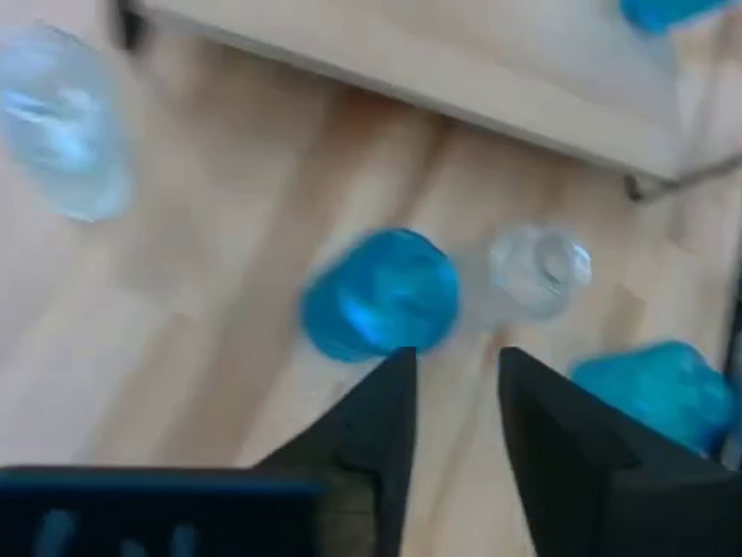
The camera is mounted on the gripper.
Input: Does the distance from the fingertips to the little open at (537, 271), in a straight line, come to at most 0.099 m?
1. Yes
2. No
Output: 2. No
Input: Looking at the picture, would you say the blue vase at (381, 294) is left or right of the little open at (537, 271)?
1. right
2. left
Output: 2. left
